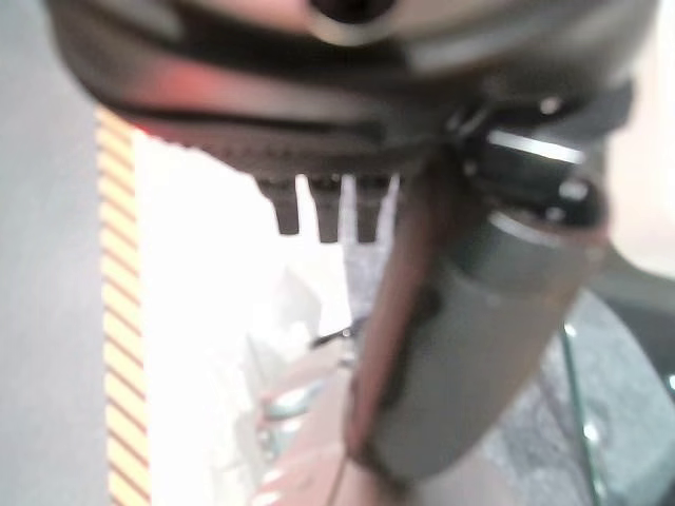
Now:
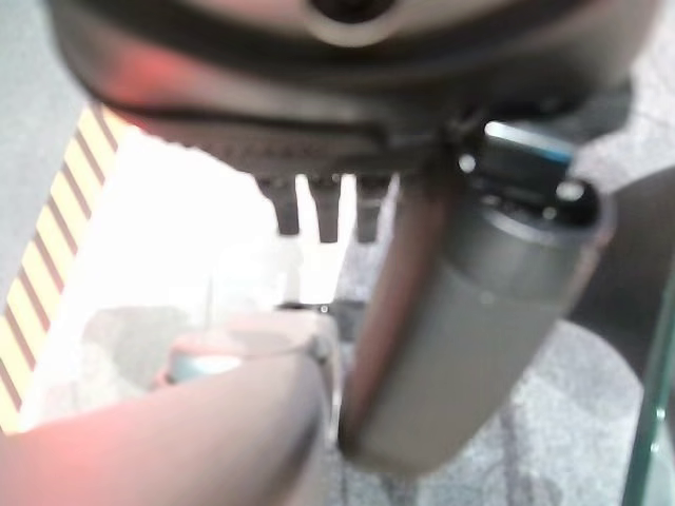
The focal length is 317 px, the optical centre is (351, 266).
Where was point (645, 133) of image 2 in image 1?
hidden
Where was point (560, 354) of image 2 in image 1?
hidden
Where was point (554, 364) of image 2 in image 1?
hidden
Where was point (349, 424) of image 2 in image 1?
on the gripper
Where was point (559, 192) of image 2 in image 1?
on the gripper
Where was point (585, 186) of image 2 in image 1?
on the gripper
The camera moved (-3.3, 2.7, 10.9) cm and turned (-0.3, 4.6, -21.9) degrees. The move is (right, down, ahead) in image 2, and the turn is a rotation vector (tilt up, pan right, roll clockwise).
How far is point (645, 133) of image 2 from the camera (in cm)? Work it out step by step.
Same point in image 1: hidden, so can't triangulate
Depth by eye: about 62.2 cm
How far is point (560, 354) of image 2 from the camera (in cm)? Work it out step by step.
Same point in image 1: hidden, so can't triangulate
Depth by eye: about 52.2 cm
